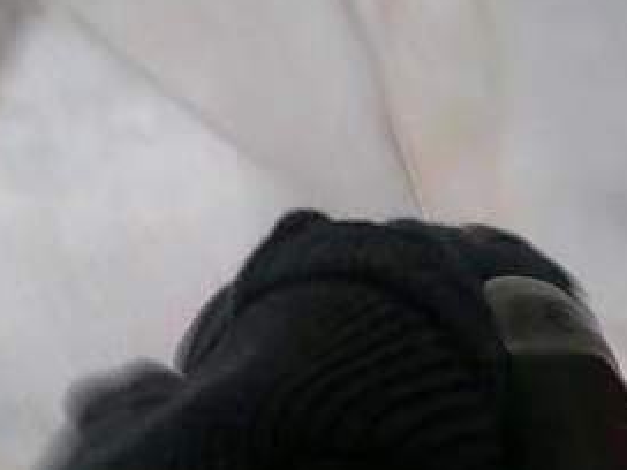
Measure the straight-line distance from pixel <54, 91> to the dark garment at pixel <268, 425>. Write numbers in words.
seventy-one centimetres
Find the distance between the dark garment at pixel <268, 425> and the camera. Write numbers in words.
six centimetres
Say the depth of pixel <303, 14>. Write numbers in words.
seventy-five centimetres
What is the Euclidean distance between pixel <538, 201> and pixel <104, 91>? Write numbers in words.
thirty-four centimetres
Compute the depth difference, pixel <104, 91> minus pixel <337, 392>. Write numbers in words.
sixty-seven centimetres
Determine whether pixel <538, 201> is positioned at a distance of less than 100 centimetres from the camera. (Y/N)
Y
